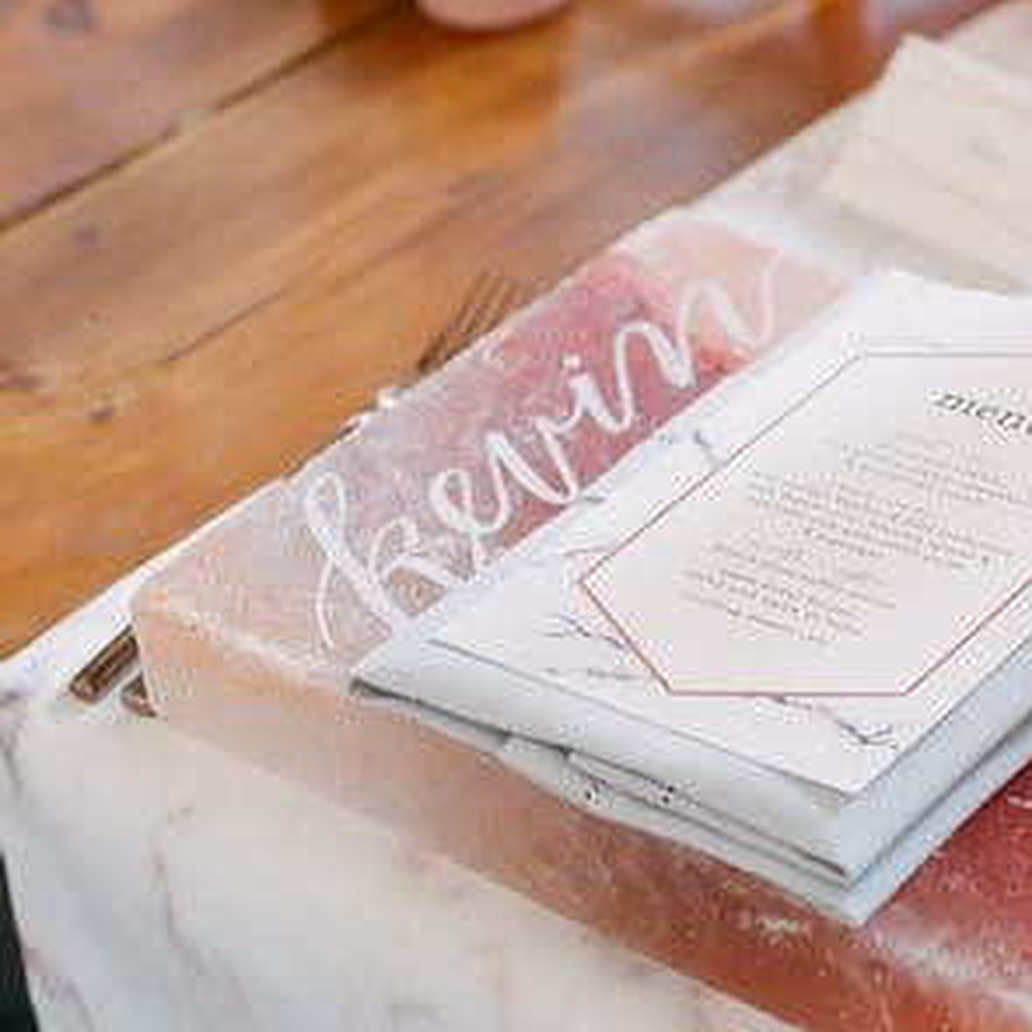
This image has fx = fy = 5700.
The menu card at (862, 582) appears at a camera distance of 1.13 metres.
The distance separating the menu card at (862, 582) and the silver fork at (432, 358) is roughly 0.23 metres.
